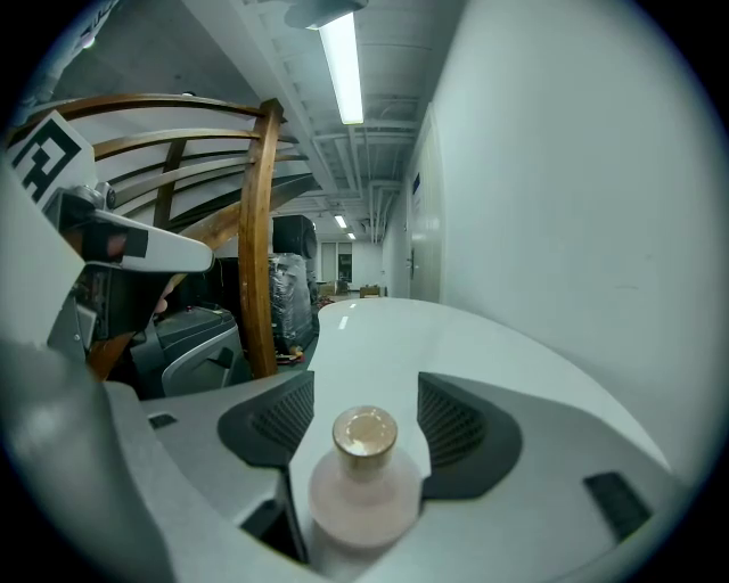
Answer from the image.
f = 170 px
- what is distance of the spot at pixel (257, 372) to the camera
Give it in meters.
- 1.037 m
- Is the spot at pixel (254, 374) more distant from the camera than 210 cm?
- no
